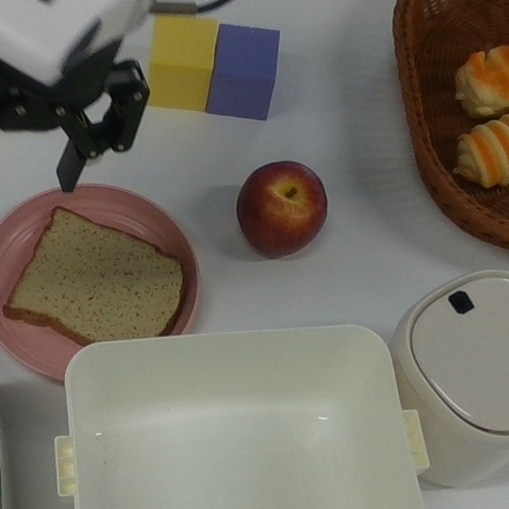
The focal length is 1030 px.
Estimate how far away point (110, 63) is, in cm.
58.3
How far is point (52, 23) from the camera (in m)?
0.491
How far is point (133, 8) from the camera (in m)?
0.532
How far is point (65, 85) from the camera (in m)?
0.572
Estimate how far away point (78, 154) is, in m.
0.679
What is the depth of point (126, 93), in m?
0.636
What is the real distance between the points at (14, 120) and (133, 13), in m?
0.112
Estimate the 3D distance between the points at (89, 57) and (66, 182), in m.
0.149
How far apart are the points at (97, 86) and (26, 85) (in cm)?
4.3
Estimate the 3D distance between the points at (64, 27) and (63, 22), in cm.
0.2
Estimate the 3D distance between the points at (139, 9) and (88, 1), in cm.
4.7
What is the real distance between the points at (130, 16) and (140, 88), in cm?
9.7
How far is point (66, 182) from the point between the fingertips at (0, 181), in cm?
4.4
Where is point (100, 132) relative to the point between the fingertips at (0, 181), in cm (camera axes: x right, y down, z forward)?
6.7, -2.9, -1.8
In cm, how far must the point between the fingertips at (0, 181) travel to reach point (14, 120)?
8.3
